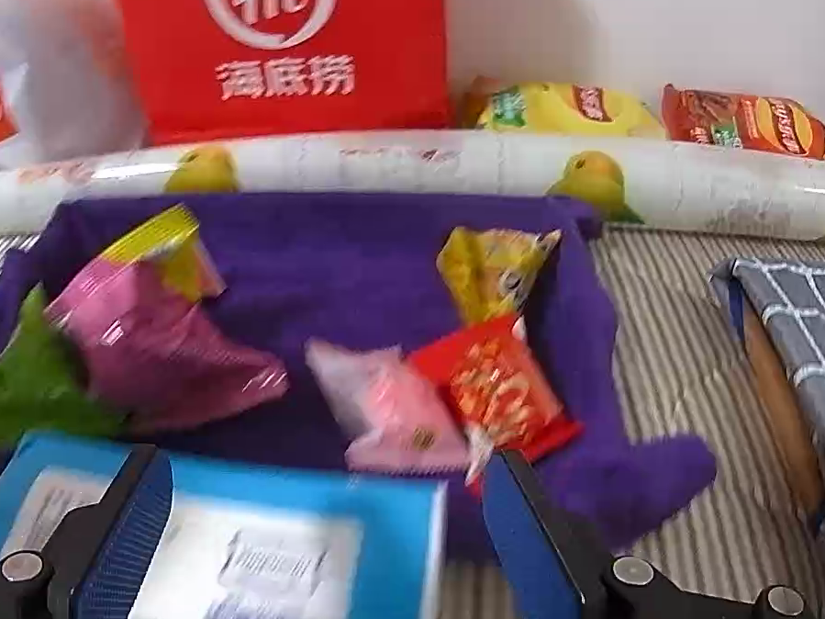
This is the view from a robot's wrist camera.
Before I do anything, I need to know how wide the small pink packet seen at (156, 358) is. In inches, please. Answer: 2.3 inches.
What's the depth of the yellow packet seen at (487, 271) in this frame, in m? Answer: 0.255 metres.
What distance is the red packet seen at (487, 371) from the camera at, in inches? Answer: 9.1 inches.
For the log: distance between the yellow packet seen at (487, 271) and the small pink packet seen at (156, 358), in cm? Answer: 15.3 centimetres.
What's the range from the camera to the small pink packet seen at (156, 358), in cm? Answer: 22.5 centimetres.
